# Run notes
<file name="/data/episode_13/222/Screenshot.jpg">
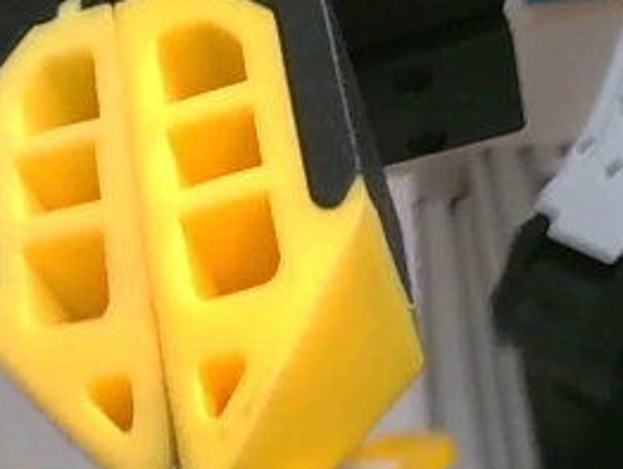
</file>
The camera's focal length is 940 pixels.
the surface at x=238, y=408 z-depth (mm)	95
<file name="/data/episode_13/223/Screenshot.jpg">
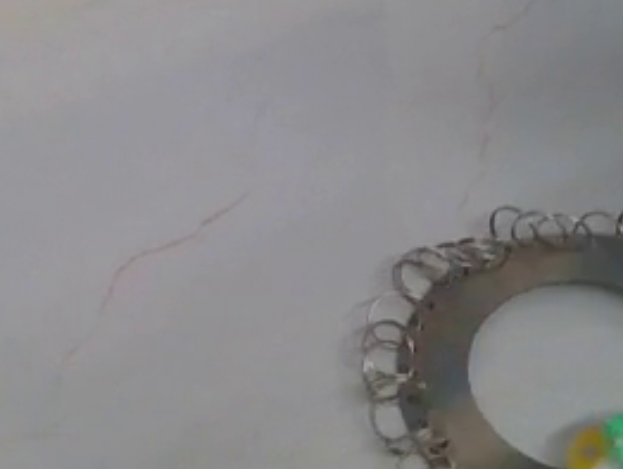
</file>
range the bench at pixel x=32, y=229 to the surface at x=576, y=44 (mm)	307
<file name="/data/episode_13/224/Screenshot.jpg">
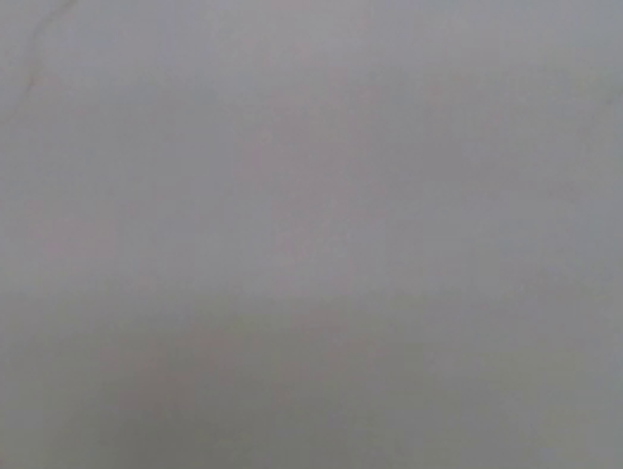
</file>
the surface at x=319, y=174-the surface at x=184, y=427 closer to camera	surface at x=184, y=427
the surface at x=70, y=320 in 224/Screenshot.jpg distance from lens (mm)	258
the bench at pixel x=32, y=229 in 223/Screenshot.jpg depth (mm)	441
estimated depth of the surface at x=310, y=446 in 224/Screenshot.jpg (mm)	234
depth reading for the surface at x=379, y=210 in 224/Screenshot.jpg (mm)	270
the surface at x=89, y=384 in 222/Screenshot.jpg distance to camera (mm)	99
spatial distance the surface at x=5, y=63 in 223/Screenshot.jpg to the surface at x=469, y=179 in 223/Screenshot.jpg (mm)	278
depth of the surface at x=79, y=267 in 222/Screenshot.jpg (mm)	107
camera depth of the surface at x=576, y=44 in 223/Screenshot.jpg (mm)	523
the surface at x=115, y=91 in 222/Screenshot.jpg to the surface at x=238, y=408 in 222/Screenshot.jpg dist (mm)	41
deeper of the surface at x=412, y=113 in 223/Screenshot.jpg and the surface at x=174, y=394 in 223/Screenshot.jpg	surface at x=412, y=113 in 223/Screenshot.jpg
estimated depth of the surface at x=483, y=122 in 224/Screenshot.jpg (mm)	284
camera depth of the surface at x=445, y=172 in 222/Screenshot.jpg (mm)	786
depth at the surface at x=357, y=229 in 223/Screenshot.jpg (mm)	435
